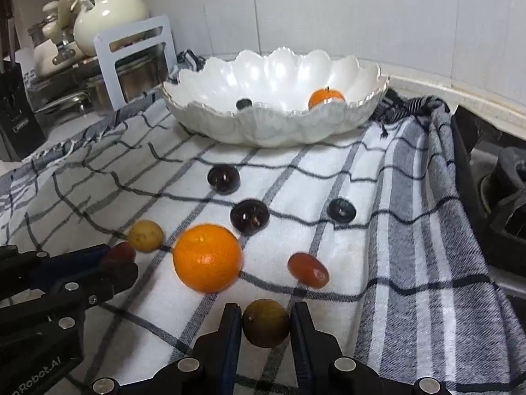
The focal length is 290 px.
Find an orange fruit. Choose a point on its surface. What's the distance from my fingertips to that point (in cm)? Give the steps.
Where the fingertips would meet: at (267, 312), depth ≈ 12.9 cm
Orange fruit: at (208, 257), depth ≈ 16.2 cm
Forward = object depth − fingertip depth = 16.2 − 12.9 = 3.3 cm
Right of the fingertips ≈ -3.4 cm
Down from the fingertips ≈ -2.3 cm
Straight-line distance = √(forward² + right² + down²) = √(3.3² + (-3.4)² + (-2.3)²) = 5.3 cm
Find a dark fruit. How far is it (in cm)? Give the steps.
Position in the image: (249, 215)
Edges: (240, 202), (259, 230)
Size in the image = √((259 − 240)² + (230 − 202)²) = 34 px
Actual size ≈ 2.5 cm
Distance = focal length × actual size ÷ size in the image = 290 × 2.5 ÷ 34 = 21.3 cm
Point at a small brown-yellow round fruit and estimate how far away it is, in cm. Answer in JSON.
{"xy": [265, 323], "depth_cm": 11.2}
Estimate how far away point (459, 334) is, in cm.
12.5
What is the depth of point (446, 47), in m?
0.30
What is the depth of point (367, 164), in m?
0.26
